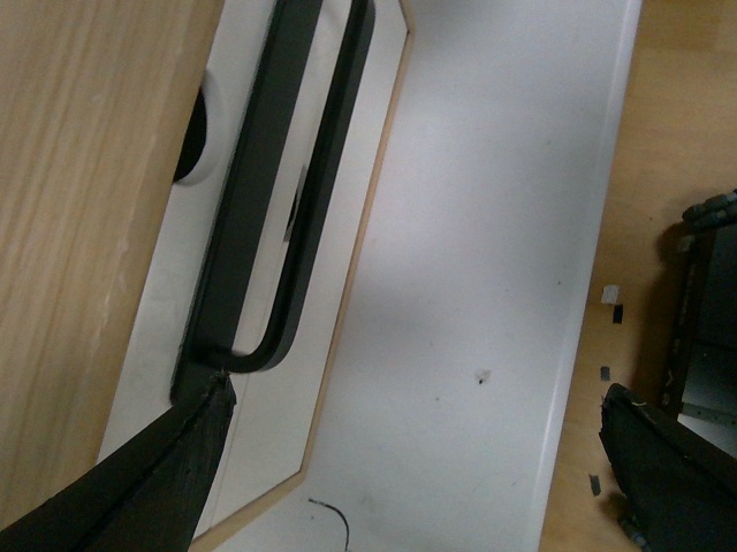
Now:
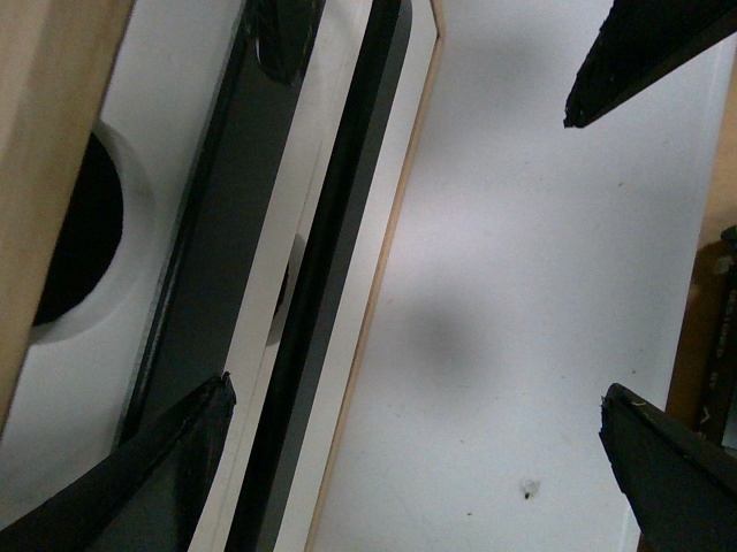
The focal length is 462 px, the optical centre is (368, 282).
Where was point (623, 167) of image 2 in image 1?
[550, 129]
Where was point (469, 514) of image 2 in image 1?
[437, 399]
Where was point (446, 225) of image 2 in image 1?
[416, 179]
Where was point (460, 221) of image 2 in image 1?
[427, 175]
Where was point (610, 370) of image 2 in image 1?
[541, 284]
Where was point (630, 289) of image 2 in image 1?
[556, 221]
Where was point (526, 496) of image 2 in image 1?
[480, 382]
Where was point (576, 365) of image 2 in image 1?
[516, 280]
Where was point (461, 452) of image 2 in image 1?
[430, 352]
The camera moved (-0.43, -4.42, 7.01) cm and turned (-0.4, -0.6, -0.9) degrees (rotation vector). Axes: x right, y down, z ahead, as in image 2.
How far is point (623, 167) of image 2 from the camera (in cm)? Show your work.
In image 1: (550, 129)
Lens distortion: small
Corrected for the turn = (550, 129) rotated by (0.4, 0.6, 0.9) degrees = (558, 128)
Shift in x = 558 - 623 = -65 px
Pixels from centre = 558 - 368 = 190 px
Depth = (focal length * move right - pixels from centre * move ahead) / shift = (462 * (-0.43) - 190 * 7.01) / (-65) = (-198.66 - 1331.9) / (-65) = -1530.56 / (-65) = 23.5 cm
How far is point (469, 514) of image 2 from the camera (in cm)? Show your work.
In image 1: (437, 399)
Lens distortion: small
Corrected for the turn = (437, 399) rotated by (0.4, 0.6, 0.9) degrees = (440, 397)
Shift in y = 397 - 514 = -117 px
Pixels from centre = 397 - 282 = 115 px
Depth = (focal length * move down - pixels from centre * move ahead) / shift = (462 * (-4.42) - 115 * 7.01) / (-117) = (-2042.04 - 806.15) / (-117) = -2848.19 / (-117) = 24.3 cm
